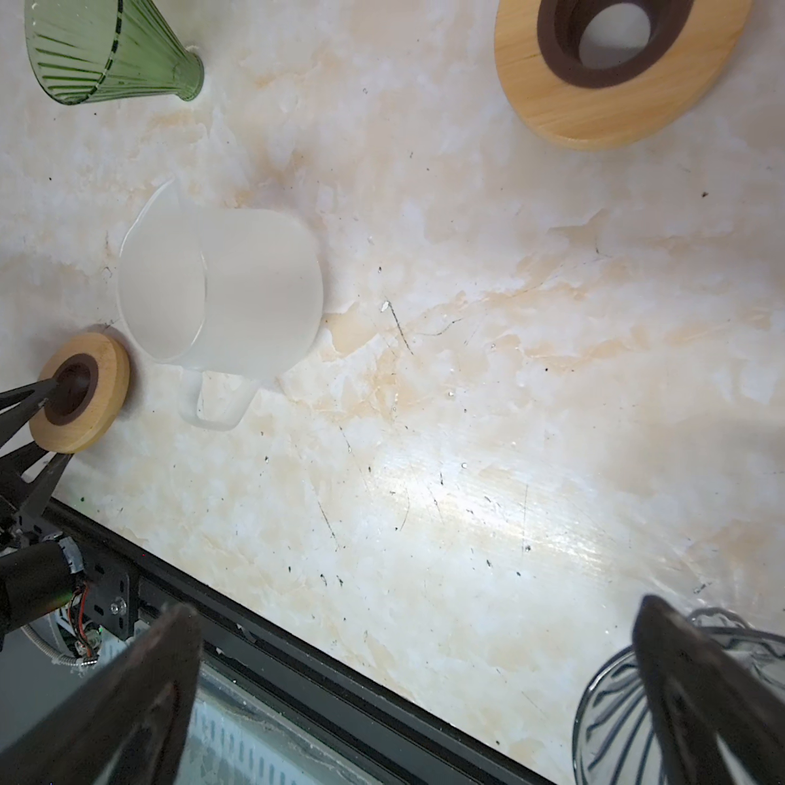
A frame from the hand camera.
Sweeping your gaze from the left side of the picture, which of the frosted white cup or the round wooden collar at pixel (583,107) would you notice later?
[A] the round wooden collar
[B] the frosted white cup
[A]
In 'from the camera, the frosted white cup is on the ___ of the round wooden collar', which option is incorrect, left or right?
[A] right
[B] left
[A]
